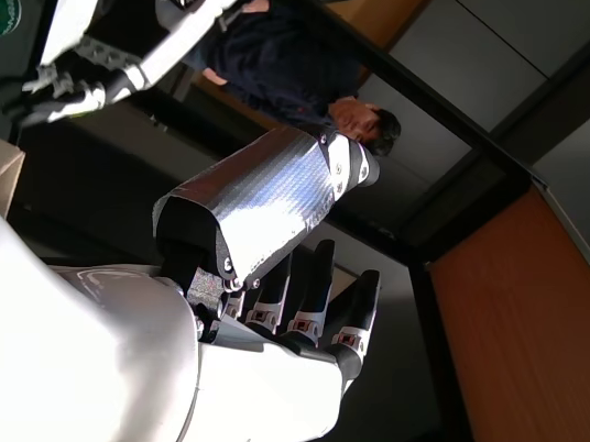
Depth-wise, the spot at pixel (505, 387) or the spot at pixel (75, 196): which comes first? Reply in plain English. The spot at pixel (505, 387) is closest.
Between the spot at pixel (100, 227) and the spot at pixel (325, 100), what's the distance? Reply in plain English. 1.78 m
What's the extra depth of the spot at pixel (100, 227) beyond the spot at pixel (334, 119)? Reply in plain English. About 1.01 m further away.
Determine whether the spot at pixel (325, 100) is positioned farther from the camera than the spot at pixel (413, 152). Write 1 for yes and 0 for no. 0
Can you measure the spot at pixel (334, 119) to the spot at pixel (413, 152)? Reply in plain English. 0.90 m or so.
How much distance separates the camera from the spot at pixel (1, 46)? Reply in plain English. About 0.44 m from the camera.
